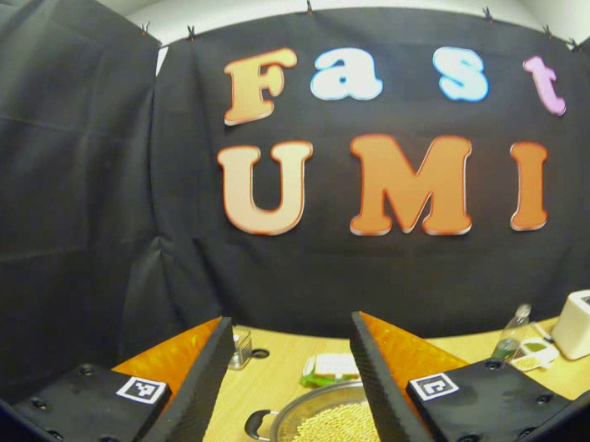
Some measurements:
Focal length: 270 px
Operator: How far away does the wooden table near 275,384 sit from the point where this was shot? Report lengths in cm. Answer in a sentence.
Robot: In camera coordinates, the wooden table near 275,384 has a depth of 49.4 centimeters.
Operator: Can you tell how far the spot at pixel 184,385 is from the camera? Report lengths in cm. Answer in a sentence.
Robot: In this image, the depth of the spot at pixel 184,385 is roughly 6.9 centimeters.
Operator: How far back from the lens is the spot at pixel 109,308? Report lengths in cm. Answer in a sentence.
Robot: The spot at pixel 109,308 is at a depth of 60.7 centimeters.
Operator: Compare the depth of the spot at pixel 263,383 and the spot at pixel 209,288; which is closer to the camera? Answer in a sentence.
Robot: Looking at the spot at pixel 263,383 and the spot at pixel 209,288, what sits nearer the lens is the spot at pixel 263,383.
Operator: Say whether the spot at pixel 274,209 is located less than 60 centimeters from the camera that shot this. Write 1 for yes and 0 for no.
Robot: 0
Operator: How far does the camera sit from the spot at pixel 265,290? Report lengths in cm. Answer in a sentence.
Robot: In this image, the depth of the spot at pixel 265,290 is roughly 80.5 centimeters.
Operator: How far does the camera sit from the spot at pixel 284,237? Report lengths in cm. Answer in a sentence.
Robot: The spot at pixel 284,237 is at a depth of 76.4 centimeters.
